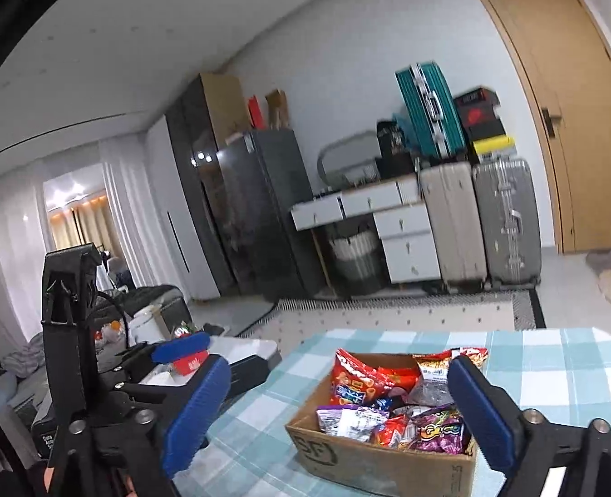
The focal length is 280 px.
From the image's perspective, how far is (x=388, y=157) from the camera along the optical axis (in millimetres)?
1646

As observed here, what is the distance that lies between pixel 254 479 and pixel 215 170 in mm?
2635

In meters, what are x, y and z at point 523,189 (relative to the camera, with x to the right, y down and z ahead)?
(1.141, -0.359, 1.139)

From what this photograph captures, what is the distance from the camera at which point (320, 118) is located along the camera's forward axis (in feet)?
7.45

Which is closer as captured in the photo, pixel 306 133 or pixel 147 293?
pixel 147 293

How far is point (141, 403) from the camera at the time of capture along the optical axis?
109 millimetres

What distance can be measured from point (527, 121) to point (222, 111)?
2636 millimetres

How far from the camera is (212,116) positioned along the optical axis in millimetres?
2390

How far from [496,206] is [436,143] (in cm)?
50.0

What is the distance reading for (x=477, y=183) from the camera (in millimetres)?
1311

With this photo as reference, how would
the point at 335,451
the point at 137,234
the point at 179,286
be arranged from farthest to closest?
the point at 179,286
the point at 137,234
the point at 335,451

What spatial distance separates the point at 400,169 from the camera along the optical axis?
163.0 centimetres

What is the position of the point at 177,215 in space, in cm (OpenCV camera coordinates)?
(-157.0, -43.6, 315.0)

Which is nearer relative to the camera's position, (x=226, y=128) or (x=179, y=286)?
(x=226, y=128)

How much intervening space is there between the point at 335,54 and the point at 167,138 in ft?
6.91

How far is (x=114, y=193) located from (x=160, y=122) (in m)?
1.03

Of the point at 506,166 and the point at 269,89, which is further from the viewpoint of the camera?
the point at 269,89

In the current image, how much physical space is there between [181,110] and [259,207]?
1.62 m

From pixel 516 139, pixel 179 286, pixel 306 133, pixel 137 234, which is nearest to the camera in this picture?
pixel 516 139

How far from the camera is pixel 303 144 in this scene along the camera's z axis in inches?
96.39

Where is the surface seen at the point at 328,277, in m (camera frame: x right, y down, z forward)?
(0.188, 0.234, 2.278)

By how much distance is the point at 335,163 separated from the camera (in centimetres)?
228.9

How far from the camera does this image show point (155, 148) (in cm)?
307.4
